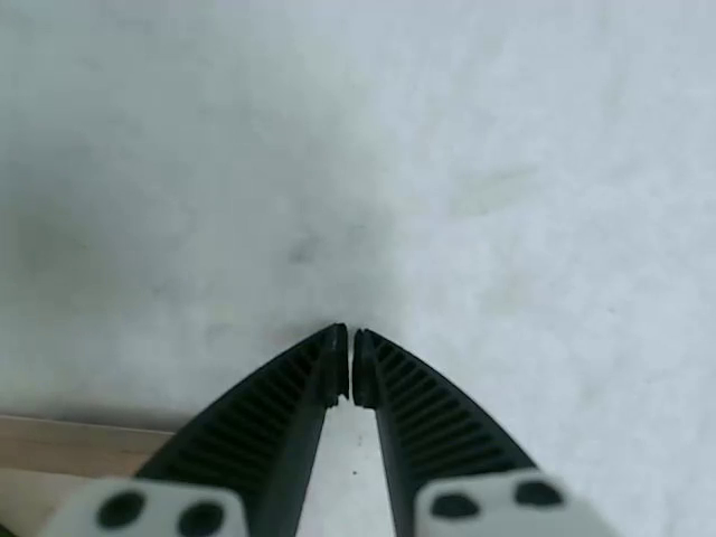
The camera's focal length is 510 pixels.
Is the gap between the camera and point (584, 437) smaller than 10 centimeters? Return a boolean. False
What's the camera's distance to point (408, 517)? 7.4 centimeters.
What's the length of the vector from point (408, 517) to point (608, 298)? 8.1 centimeters.
How far apart, point to point, are point (187, 165) and point (584, 437)? 12.7 centimeters.
closest to cam between point (608, 298) and point (424, 394)? Point (424, 394).
